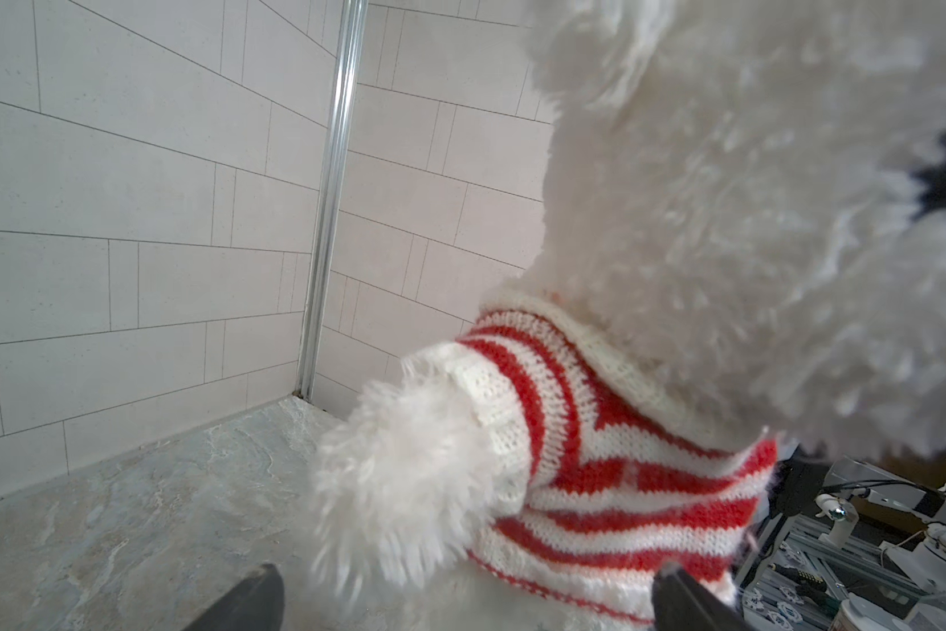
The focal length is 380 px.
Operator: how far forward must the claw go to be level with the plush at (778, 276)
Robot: Looks like 1.6 cm.
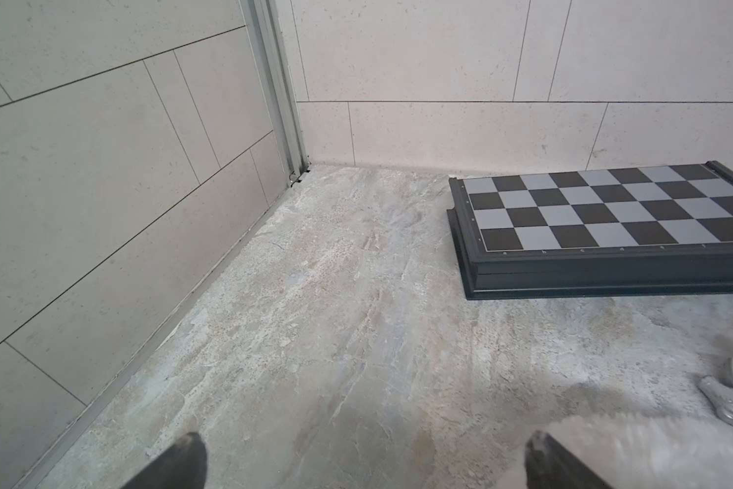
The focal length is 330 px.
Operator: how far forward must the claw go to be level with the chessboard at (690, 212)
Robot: Looks like 19.0 cm.
